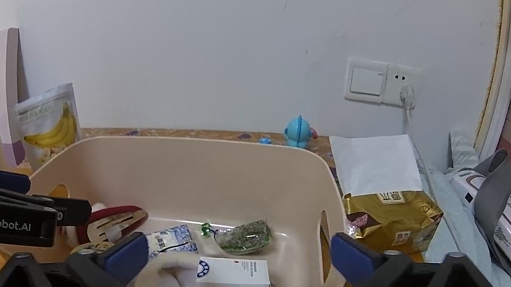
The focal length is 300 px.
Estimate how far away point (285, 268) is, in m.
0.303
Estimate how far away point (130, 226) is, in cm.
34.5
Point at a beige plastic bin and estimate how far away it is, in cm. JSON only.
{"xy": [192, 182], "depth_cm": 33.7}
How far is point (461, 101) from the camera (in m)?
0.537
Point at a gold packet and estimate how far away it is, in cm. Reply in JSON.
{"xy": [402, 221], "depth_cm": 28.3}
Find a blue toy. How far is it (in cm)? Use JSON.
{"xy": [297, 133], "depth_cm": 50.9}
